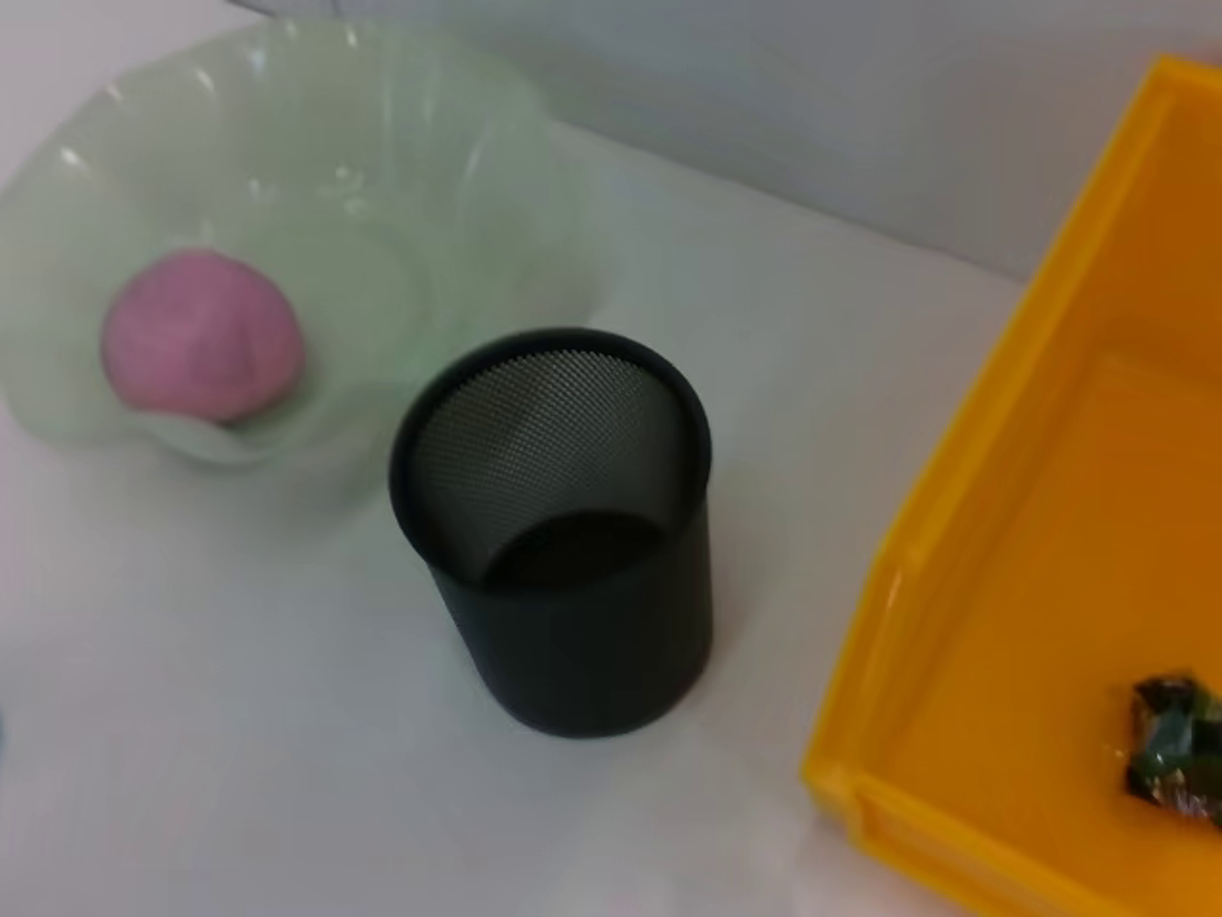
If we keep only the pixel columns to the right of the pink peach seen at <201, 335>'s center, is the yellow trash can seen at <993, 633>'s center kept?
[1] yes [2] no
[1] yes

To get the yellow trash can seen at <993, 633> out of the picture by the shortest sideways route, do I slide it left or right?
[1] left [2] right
[2] right

